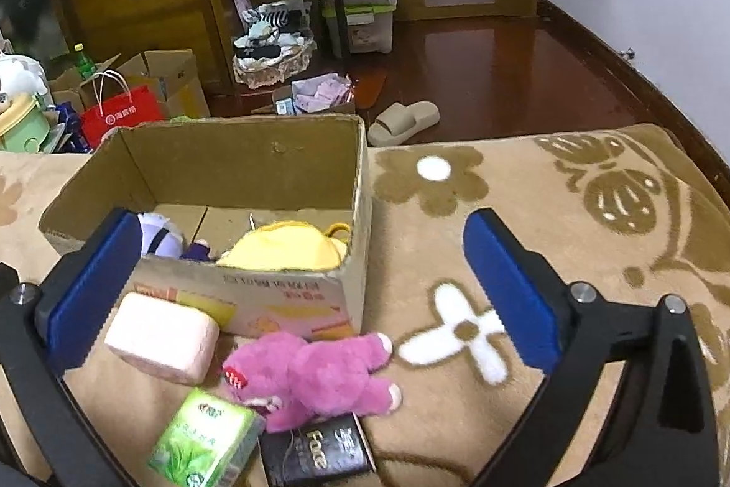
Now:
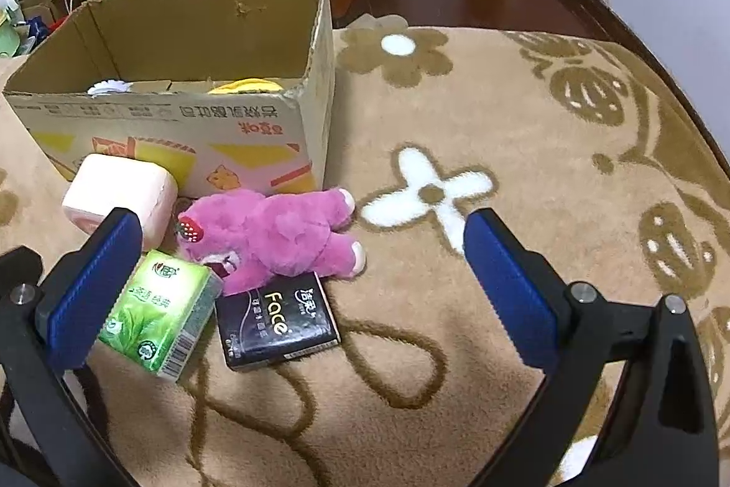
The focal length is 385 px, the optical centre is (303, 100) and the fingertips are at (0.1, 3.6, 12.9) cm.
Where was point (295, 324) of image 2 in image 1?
[334, 459]
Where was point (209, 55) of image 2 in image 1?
[245, 187]
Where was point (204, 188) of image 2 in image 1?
[245, 329]
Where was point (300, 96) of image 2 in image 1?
[342, 274]
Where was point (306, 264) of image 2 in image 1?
[345, 407]
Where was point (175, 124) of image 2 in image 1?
[218, 286]
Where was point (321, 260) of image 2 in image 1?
[360, 404]
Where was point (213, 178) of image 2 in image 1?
[255, 323]
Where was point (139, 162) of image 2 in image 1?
[181, 306]
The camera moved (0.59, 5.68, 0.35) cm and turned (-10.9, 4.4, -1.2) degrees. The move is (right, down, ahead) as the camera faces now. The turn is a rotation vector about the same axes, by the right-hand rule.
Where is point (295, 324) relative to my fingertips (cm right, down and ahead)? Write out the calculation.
Match in image 1: (334, 459)
Lens distortion: too large to triangulate
Estimated depth ≈ 18.6 cm
Right of the camera ≈ -0.4 cm
Down from the camera ≈ 12.3 cm
From the fingertips = (right, down, depth) - fingertips = (-0.4, 12.3, 18.6) - (0.1, 3.6, 12.9) = (-0.5, 8.7, 5.7) cm
Would the fingertips close on that exact spot? no
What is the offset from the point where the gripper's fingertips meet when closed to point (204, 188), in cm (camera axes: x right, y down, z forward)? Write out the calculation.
Match in image 1: (245, 329)
Lens distortion: too large to triangulate
Estimated depth ≈ 26.9 cm
Right of the camera ≈ -7.2 cm
Down from the camera ≈ 6.4 cm
From the fingertips = (right, down, depth) - fingertips = (-7.2, 6.4, 26.9) - (0.1, 3.6, 12.9) = (-7.3, 2.8, 14.0) cm
Would the fingertips close on that exact spot? no
